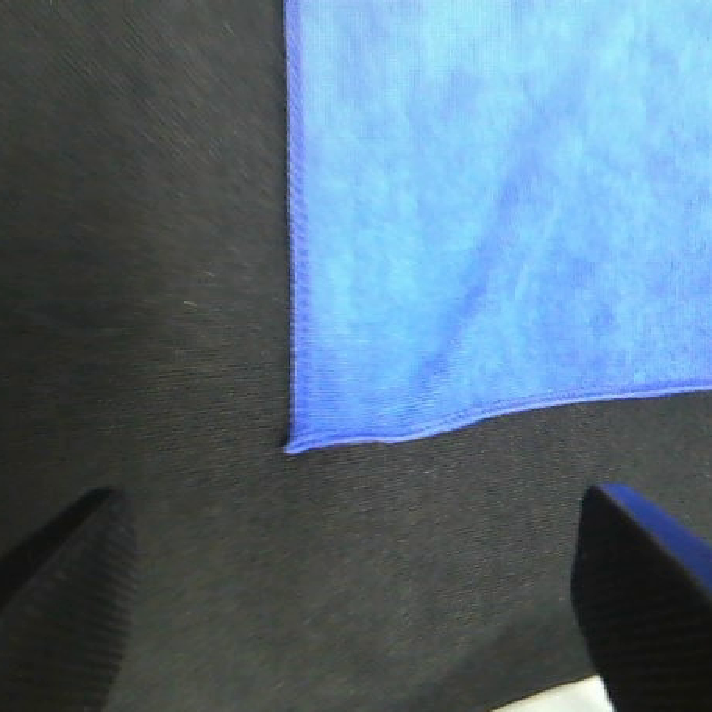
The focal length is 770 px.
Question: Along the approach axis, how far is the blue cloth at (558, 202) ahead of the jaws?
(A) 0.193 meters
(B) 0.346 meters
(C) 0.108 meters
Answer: (A)

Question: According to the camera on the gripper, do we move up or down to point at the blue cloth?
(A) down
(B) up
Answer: (B)

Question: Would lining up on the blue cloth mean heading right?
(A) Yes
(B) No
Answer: (A)

